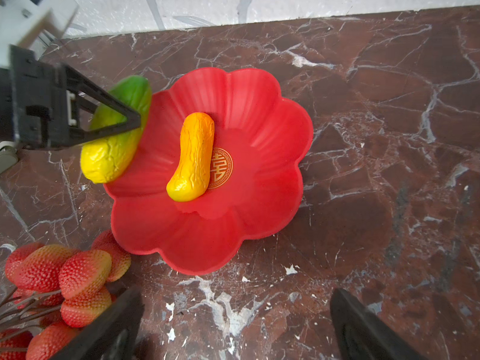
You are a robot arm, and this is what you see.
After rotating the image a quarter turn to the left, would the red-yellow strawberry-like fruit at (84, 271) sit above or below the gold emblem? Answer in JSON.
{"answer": "below"}

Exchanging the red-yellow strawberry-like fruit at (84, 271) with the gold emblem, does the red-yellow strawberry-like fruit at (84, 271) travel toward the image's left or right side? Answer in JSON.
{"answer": "right"}

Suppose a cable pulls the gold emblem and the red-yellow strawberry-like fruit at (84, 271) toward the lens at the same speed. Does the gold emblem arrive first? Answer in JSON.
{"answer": "no"}

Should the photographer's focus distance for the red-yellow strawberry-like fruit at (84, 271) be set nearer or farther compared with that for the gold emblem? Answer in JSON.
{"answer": "nearer"}

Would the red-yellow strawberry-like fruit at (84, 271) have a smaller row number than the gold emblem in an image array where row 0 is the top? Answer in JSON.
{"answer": "no"}

